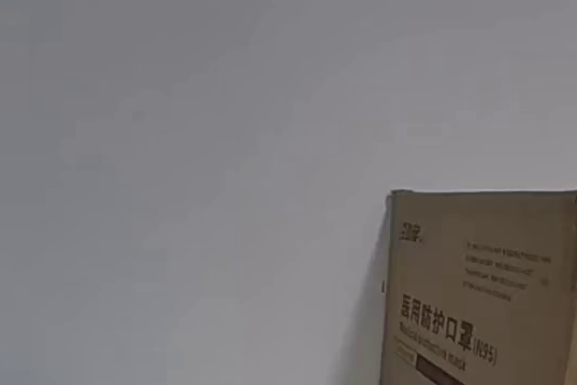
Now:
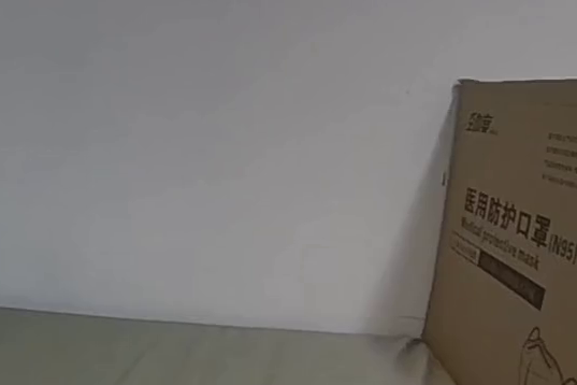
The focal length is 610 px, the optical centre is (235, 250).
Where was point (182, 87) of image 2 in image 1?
[129, 216]
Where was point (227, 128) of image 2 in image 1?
[173, 252]
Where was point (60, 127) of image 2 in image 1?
[18, 256]
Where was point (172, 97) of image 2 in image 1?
[121, 225]
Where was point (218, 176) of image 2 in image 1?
[167, 298]
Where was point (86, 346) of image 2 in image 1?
out of view
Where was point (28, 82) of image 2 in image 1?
out of view
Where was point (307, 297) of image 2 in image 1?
out of view
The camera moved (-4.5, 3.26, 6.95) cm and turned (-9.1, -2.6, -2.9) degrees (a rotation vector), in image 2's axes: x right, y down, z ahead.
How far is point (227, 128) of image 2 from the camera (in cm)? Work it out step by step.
In image 1: (173, 252)
Lens distortion: small
Without the rotation = (173, 252) rotated by (9.1, 2.6, 2.9) degrees = (203, 152)
Shift in x = 203 - 227 = -24 px
Pixels from centre = 203 - 235 = -32 px
Depth = (focal length * move right - pixels from centre * move ahead) / shift = (610 * (-4.5) - (-32) * 6.95) / (-24) = (-2745 - (-222.4)) / (-24) = -2522.6 / (-24) = 105.1 cm
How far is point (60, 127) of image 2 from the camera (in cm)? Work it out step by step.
In image 1: (18, 256)
Lens distortion: too large to triangulate
Depth: about 103.3 cm
